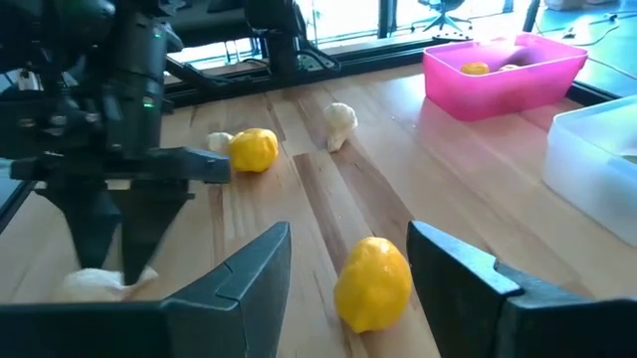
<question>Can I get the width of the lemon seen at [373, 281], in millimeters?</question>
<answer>about 48 mm</answer>
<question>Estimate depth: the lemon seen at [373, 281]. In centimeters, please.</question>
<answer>about 20.5 cm</answer>
